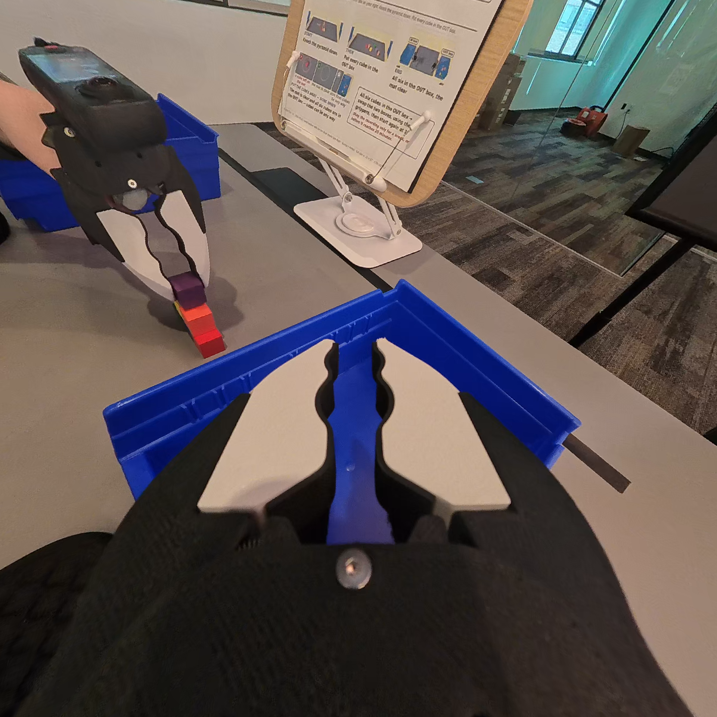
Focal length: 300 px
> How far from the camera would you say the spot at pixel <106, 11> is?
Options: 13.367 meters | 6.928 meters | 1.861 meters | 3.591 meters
1.861 meters
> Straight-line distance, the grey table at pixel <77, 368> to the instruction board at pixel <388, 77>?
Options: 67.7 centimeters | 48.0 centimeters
48.0 centimeters
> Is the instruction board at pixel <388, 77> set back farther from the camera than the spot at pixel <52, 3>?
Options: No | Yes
No
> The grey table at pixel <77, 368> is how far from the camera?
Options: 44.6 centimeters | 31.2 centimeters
31.2 centimeters
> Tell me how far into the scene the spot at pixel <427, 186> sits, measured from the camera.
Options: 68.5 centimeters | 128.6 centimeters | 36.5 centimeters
36.5 centimeters
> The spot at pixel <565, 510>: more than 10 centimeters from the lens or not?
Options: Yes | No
No
